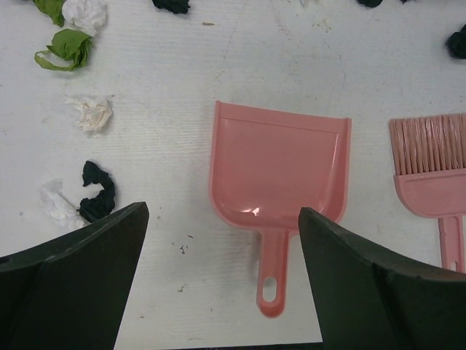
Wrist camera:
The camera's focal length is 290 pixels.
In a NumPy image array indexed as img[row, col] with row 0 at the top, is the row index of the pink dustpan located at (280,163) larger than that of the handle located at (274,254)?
no
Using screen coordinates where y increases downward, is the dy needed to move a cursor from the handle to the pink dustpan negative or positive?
negative
